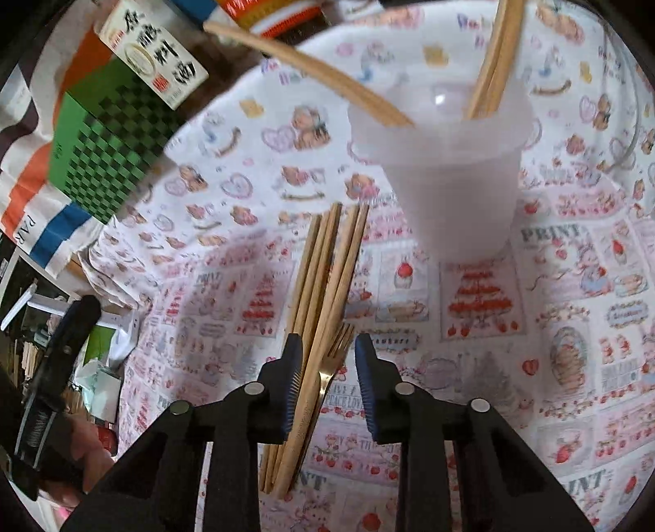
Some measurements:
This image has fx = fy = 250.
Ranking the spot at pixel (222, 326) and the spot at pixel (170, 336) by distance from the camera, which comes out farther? The farther one is the spot at pixel (170, 336).
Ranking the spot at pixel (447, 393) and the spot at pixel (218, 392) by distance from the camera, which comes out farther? The farther one is the spot at pixel (218, 392).
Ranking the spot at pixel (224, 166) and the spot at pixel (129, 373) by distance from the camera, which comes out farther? The farther one is the spot at pixel (129, 373).
